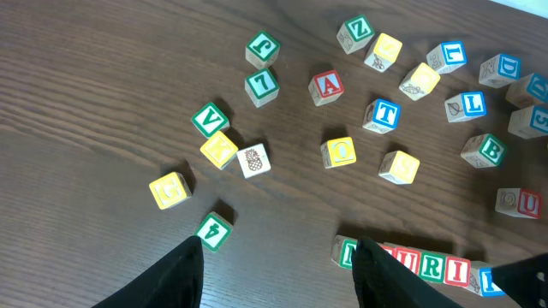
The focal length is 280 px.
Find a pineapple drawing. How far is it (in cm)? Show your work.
Pixel: (252, 155)
Opposite edges: (250, 150), (256, 169)
Apparent size = √((256 - 250)² + (169 - 150)²) = 20 px
Real size ≈ 2.2 cm
Distance from the camera = focal length · real size / apparent size = 280 · 2.2 / 20 = 30.8 cm
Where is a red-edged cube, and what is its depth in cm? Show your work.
Pixel: (326, 88)
Opposite edges: (311, 93), (340, 81)
Apparent size = √((340 - 311)² + (93 - 81)²) = 31 px
Real size ≈ 3.7 cm
Distance from the camera = focal length · real size / apparent size = 280 · 3.7 / 31 = 33.4 cm
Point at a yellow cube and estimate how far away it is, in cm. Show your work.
Pixel: (219, 150)
Opposite edges: (209, 139), (230, 161)
Apparent size = √((230 - 209)² + (161 - 139)²) = 30 px
Real size ≈ 3.3 cm
Distance from the camera = focal length · real size / apparent size = 280 · 3.3 / 30 = 30.8 cm
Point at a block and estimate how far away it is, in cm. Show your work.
Pixel: (169, 189)
Opposite edges: (154, 198), (186, 182)
Apparent size = √((186 - 154)² + (198 - 182)²) = 36 px
Real size ≈ 3.6 cm
Distance from the camera = focal length · real size / apparent size = 280 · 3.6 / 36 = 28.0 cm
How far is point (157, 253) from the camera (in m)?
0.31
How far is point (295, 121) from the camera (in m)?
0.34
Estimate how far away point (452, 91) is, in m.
0.37
